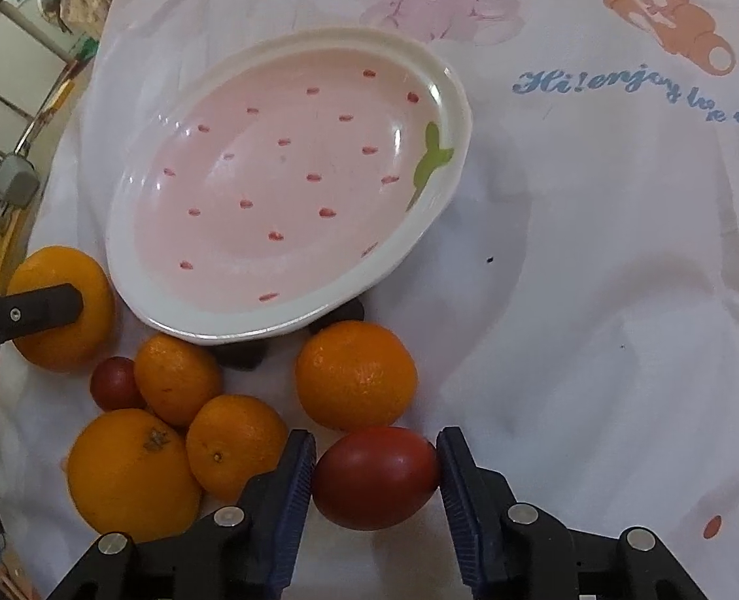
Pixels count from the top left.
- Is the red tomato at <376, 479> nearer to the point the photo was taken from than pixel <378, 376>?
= Yep
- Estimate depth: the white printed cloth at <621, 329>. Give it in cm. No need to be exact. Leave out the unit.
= 13
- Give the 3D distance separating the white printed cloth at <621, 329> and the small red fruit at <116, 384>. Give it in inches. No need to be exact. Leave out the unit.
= 9
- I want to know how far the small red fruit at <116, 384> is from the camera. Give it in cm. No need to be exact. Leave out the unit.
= 16
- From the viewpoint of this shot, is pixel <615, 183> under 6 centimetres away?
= Nope
